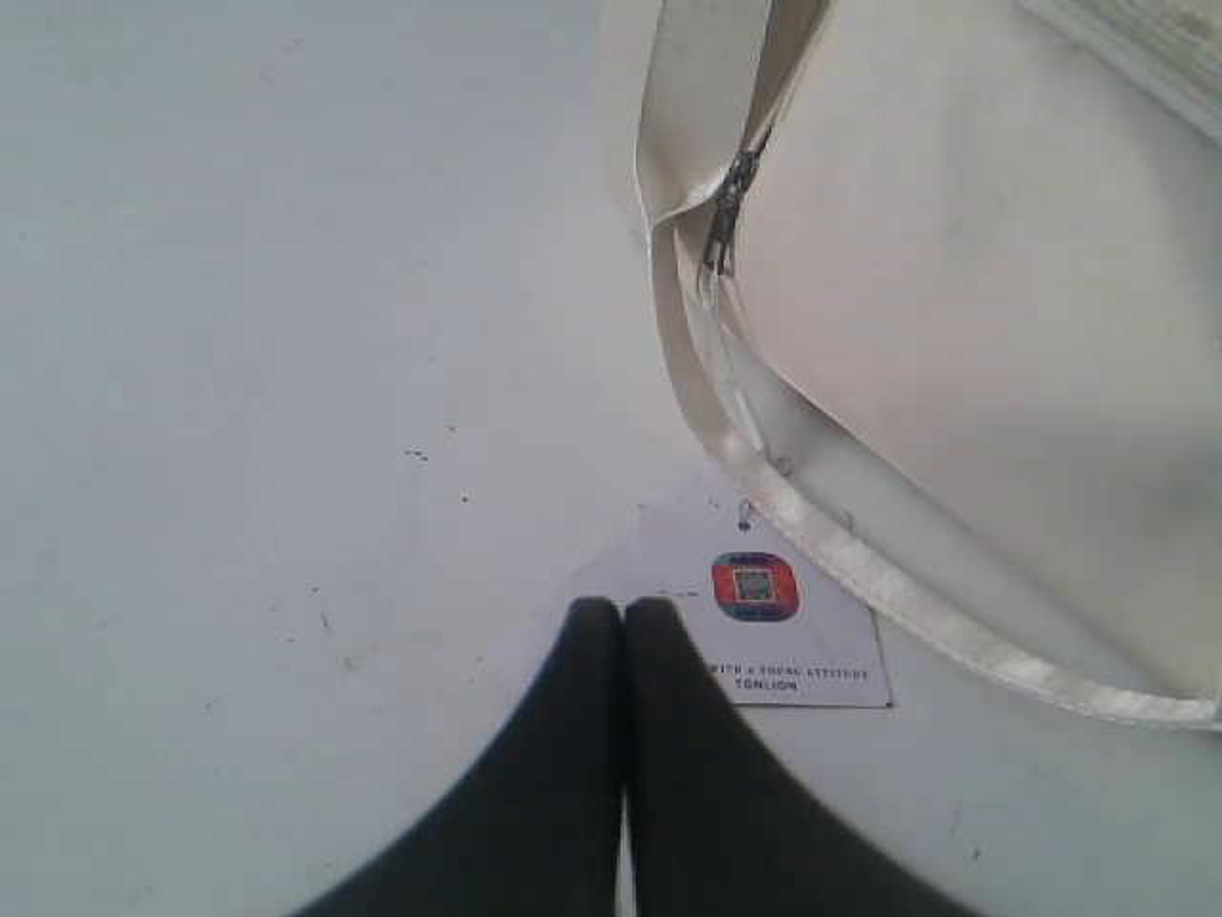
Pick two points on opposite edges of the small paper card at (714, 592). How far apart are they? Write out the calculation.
Physical size ~ 8.4 cm
Opposite edges: (637, 522), (841, 706)
Size in the image = sqrt((841 - 637)**2 + (706 - 522)**2) = 275 px
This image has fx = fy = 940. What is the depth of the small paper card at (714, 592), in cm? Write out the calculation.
Depth = focal length * physical size / size in the image = 940 * 8.4 / 275 = 28.7 cm
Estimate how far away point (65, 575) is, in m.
0.291
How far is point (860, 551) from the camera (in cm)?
29.4
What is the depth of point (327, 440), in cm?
33.4
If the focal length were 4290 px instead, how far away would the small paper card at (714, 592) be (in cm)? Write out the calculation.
Depth = focal length * physical size / size in the image = 4290 * 8.4 / 275 = 131.0 cm
